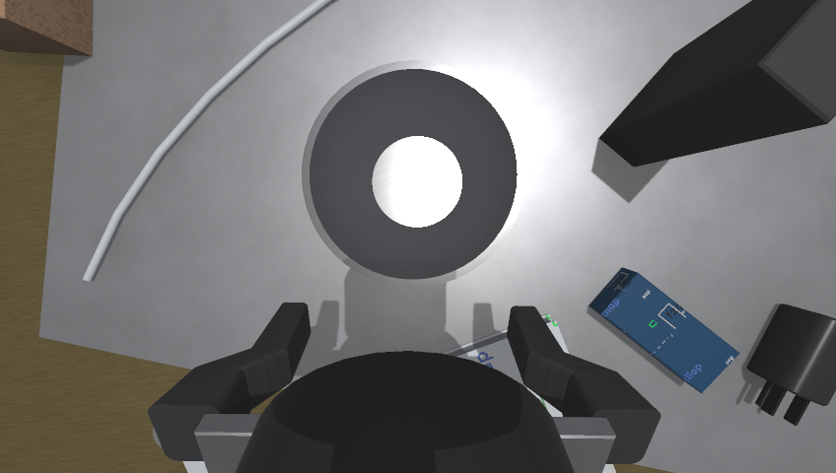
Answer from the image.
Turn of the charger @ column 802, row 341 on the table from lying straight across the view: 68°
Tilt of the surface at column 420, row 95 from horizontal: 56°
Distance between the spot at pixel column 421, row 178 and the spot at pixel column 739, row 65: 5.5 in
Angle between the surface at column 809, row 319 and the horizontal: 89°
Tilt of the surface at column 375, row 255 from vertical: 29°
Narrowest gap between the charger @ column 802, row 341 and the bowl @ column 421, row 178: 6.4 in
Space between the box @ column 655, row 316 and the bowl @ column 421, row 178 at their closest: 2.9 in
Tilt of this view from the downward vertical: 6°
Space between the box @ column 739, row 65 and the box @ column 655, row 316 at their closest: 2.3 in
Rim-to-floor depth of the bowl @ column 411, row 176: 1.4 in
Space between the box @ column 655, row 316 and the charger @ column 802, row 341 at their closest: 0.8 in
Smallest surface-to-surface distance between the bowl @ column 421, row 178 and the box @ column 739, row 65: 2.1 in
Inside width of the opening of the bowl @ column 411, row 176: 4.0 in
